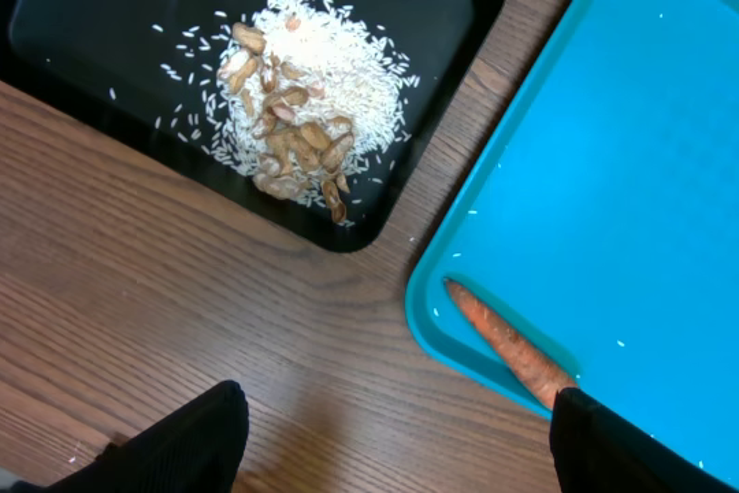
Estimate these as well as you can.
For horizontal centring in the image, the black tray @ (69, 48) has to move to the right.
To place the teal tray @ (638, 232) at the black tray @ (69, 48), the robot would have to move it horizontally to the left in the image.
Since the black tray @ (69, 48) won't move, the carrot @ (543, 378) must go to the left in the image to meet it.
Toward the black tray @ (69, 48), the teal tray @ (638, 232) must move in the image in this vertical direction: up.
